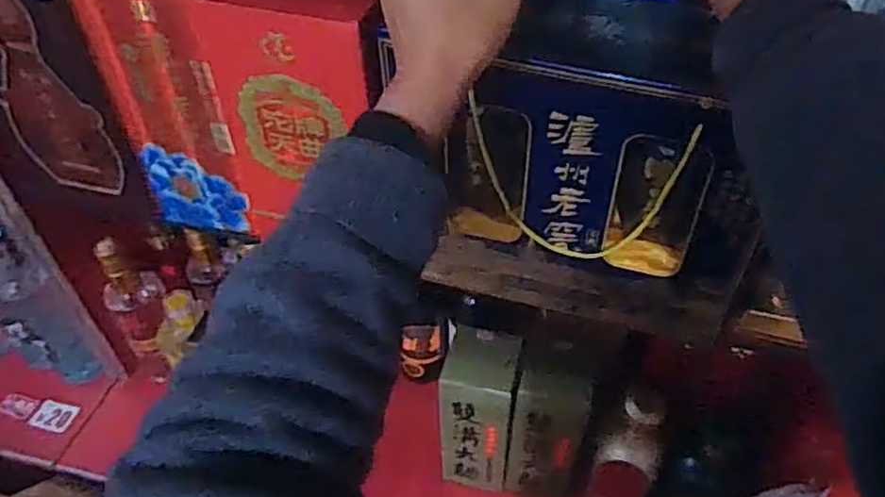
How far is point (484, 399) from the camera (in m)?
0.815
